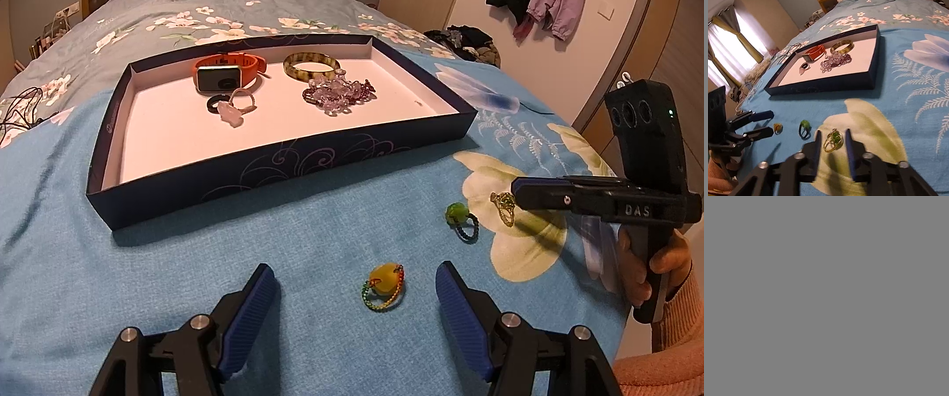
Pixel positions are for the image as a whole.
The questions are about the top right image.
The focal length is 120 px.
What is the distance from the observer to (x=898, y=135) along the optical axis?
101 mm

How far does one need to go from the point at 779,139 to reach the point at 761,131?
3.8 centimetres

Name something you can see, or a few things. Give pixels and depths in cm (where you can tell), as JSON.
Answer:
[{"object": "yellow-stone ring", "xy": [778, 127]}, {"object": "green stone", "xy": [833, 139], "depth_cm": 13.8}, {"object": "green-bead ring", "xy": [804, 128]}, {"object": "dark blue tray", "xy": [824, 88], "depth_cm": 19.7}]

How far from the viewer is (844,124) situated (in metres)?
0.14

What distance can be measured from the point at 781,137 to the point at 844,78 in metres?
0.14

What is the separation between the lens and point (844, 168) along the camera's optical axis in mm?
107

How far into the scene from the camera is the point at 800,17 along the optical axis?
2369mm

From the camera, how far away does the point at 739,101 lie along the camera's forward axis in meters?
1.69

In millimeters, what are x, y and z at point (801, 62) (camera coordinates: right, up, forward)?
(-88, 117, 371)

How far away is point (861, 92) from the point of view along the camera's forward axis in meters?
0.17

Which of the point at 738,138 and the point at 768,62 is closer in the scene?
the point at 738,138

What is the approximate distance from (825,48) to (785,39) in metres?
2.61

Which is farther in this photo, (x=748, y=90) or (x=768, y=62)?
(x=768, y=62)

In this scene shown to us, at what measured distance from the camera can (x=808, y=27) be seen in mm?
2226

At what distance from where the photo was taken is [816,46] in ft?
1.14

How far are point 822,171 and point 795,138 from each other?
73 millimetres

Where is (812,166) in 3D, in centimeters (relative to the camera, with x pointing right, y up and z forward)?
(-1.2, -4.6, 7.1)

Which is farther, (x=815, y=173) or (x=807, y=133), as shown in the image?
(x=807, y=133)
